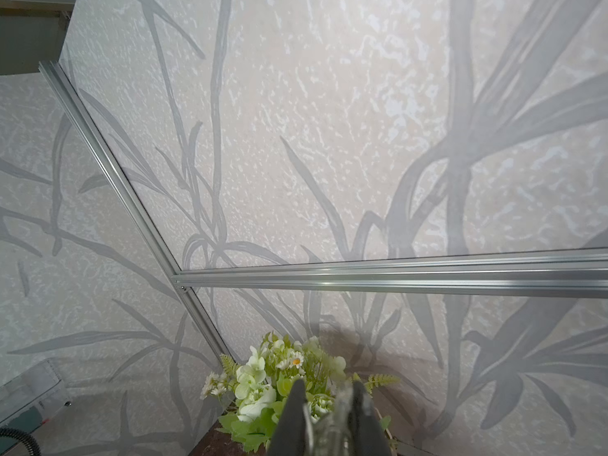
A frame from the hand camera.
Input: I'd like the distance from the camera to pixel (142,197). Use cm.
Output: Approximately 76.5 centimetres.
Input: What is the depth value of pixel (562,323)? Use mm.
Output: I'd say 282 millimetres.
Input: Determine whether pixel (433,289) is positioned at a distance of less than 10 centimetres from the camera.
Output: no
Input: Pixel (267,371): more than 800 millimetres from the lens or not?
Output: no
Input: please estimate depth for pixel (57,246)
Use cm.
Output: Around 67.8 centimetres.
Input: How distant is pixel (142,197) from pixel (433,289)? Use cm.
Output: That's roughly 73.9 centimetres.
